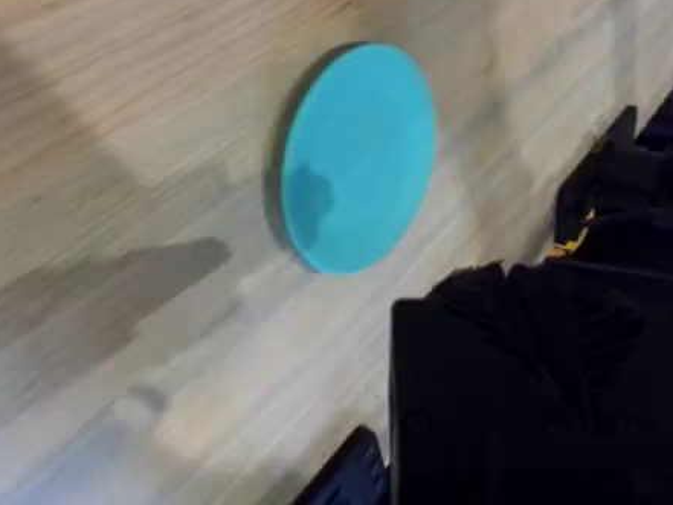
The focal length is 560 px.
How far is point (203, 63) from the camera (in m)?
0.199
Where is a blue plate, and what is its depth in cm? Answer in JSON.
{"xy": [357, 167], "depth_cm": 27.7}
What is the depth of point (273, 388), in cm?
28.2
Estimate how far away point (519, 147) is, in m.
0.438
